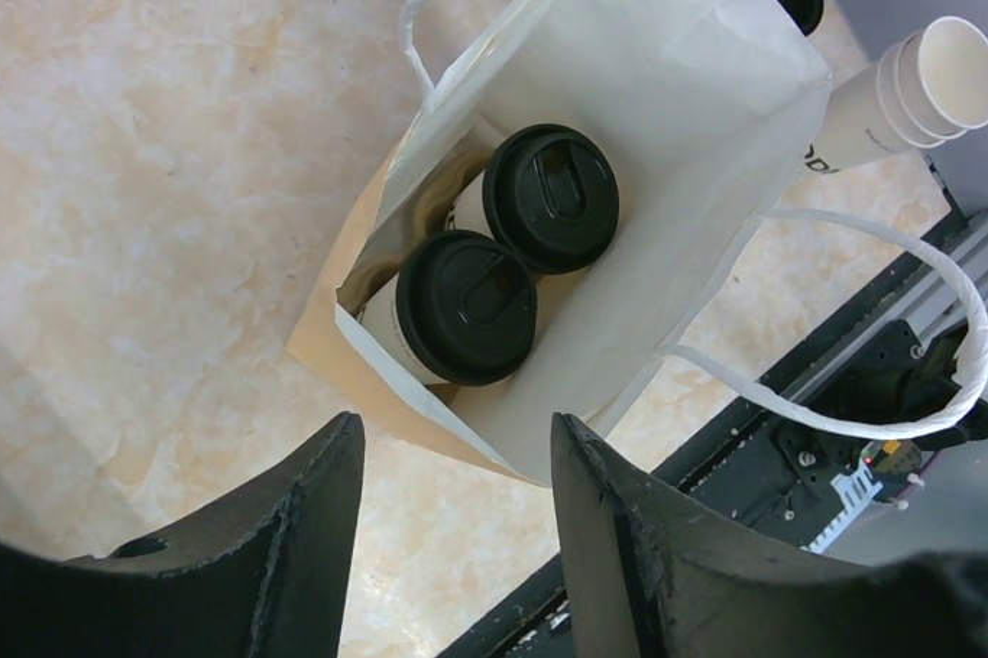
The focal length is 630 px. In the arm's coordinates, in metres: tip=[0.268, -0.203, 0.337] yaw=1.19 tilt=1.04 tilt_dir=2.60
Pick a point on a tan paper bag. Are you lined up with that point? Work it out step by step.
Tan paper bag: pixel (686, 80)
Going straight down, the gripper lands at: (338, 435)
Offset right in the image ~ 0.143 m
Offset up in the image ~ 0.173 m
Image right, in the arm's axes = (cos(yaw), sin(yaw)) = (cos(1.19), sin(1.19)) = (0.372, 0.928)
Image up, in the arm's axes = (-sin(yaw), cos(yaw)) = (-0.928, 0.372)
Move = offset right * image right + offset up * image up = 0.143 * (0.372, 0.928) + 0.173 * (-0.928, 0.372) = (-0.107, 0.197) m
Goal = tip + move = (0.268, -0.203) + (-0.107, 0.197) = (0.161, -0.006) m
Distance to move = sqrt((-0.107)**2 + 0.197**2) = 0.224 m
Lined up (within 0.02 m)? 0.224 >= 0.02, so no
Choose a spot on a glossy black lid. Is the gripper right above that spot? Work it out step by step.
Glossy black lid: pixel (465, 292)
Going straight down, the gripper lands at: (338, 435)
Offset right in the image ~ 0.052 m
Offset up in the image ~ 0.076 m
Image right, in the arm's axes = (cos(yaw), sin(yaw)) = (cos(1.19), sin(1.19)) = (0.372, 0.928)
Image up, in the arm's axes = (-sin(yaw), cos(yaw)) = (-0.928, 0.372)
Move = offset right * image right + offset up * image up = 0.052 * (0.372, 0.928) + 0.076 * (-0.928, 0.372) = (-0.051, 0.077) m
Goal = tip + move = (0.268, -0.203) + (-0.051, 0.077) = (0.217, -0.126) m
Distance to move = sqrt((-0.051)**2 + 0.077**2) = 0.092 m
Lined up (within 0.02 m)? 0.092 >= 0.02, so no
